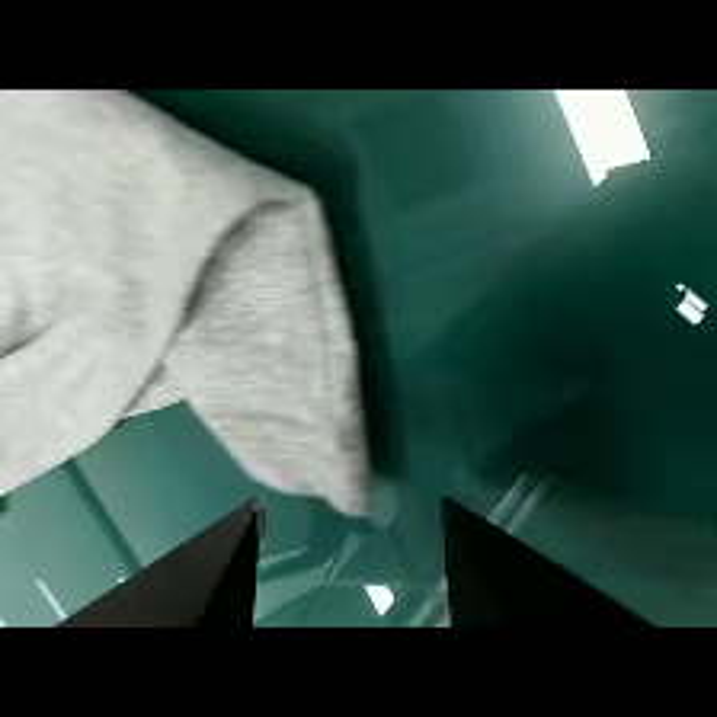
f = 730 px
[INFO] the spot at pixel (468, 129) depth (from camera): 0.13 metres
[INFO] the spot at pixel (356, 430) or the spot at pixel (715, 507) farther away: the spot at pixel (356, 430)
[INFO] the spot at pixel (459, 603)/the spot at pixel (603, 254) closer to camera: the spot at pixel (603, 254)
